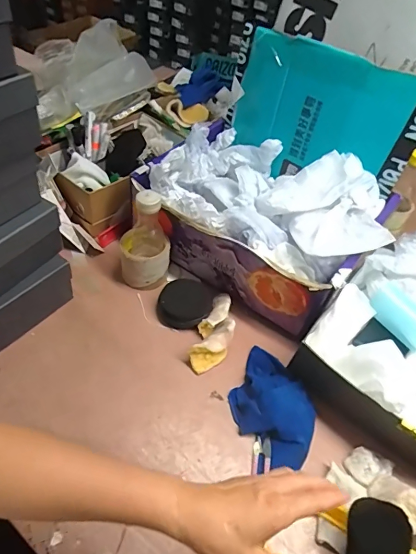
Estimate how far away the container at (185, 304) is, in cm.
71.0
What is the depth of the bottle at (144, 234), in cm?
69.6
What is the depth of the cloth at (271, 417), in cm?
59.1
